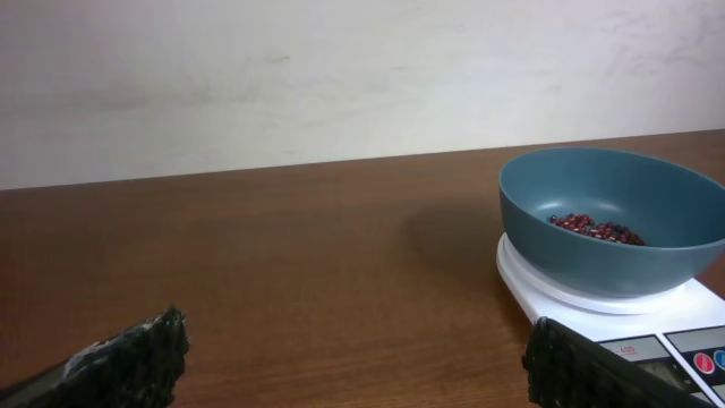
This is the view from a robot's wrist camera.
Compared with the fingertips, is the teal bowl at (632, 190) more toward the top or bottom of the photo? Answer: top
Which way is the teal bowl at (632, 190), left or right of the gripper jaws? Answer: right
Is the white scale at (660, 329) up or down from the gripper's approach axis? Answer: down
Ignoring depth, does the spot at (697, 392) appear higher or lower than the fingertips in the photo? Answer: lower
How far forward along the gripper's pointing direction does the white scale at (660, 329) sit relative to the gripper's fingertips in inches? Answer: 5.2
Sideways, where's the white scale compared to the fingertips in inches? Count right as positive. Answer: 8.8
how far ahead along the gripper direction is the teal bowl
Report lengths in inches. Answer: 9.8
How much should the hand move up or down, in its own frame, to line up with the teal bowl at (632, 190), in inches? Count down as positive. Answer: 2.7
